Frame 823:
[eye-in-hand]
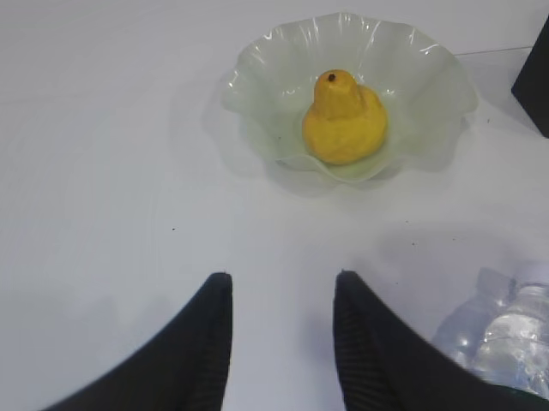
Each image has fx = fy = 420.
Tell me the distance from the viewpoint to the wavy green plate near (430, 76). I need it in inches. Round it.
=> 16 inches
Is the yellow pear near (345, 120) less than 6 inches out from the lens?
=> No
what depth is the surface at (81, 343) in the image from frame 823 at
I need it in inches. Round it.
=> 12 inches
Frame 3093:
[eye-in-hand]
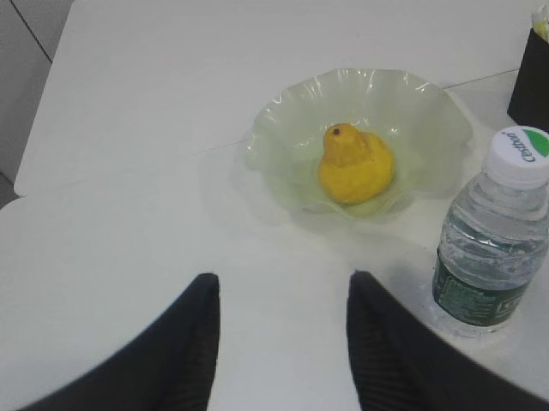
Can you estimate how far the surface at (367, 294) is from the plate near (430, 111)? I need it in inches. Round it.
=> 15 inches
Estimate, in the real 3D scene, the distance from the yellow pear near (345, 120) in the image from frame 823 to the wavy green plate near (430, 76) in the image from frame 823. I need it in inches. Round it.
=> 5 inches
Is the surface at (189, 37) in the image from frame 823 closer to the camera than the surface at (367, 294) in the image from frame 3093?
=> No
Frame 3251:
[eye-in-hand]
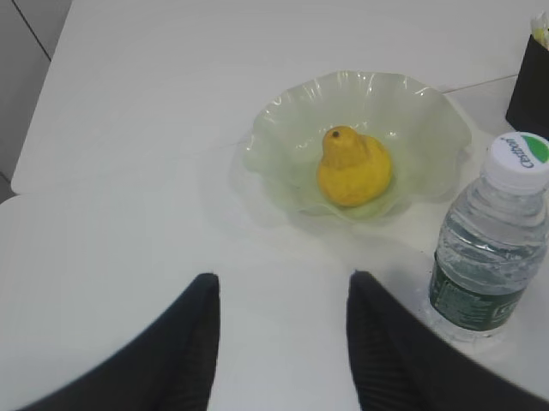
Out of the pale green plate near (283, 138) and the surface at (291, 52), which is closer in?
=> The pale green plate near (283, 138)
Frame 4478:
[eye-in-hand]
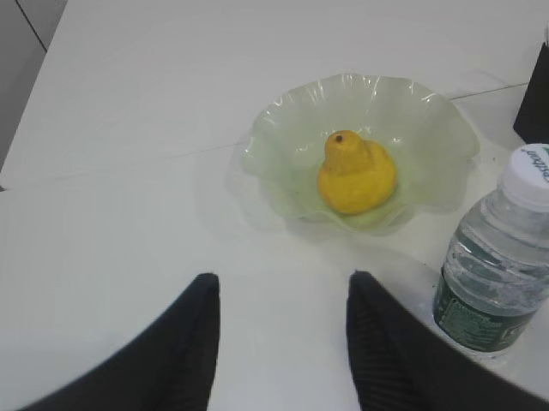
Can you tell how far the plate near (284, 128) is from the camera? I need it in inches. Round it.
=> 18 inches
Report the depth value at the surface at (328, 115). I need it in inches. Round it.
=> 19 inches
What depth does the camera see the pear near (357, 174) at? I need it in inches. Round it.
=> 15 inches
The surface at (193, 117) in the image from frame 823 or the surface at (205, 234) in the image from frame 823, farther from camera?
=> The surface at (193, 117) in the image from frame 823
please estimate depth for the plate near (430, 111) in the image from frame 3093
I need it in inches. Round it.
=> 18 inches
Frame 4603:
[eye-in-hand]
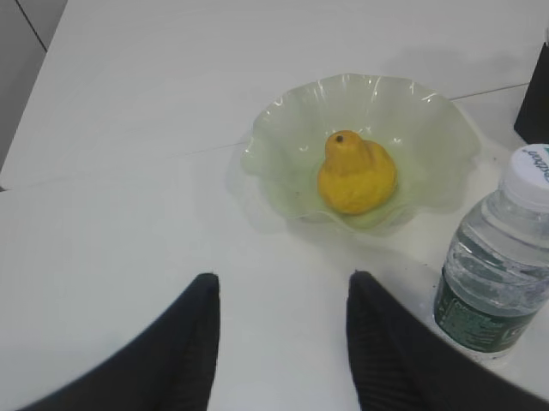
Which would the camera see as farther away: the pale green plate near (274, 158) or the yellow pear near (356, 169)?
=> The pale green plate
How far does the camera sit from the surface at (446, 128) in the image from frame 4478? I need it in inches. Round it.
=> 17 inches
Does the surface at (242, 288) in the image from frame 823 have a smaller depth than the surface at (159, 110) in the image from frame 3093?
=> Yes
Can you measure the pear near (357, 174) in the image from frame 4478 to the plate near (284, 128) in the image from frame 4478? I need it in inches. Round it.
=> 5 inches
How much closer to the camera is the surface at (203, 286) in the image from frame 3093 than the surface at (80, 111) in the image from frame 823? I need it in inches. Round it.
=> 13 inches
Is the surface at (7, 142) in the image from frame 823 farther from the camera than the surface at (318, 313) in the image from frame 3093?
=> Yes
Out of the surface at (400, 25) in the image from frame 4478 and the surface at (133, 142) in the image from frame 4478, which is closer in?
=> The surface at (133, 142) in the image from frame 4478
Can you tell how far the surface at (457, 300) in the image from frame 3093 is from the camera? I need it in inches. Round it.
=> 12 inches
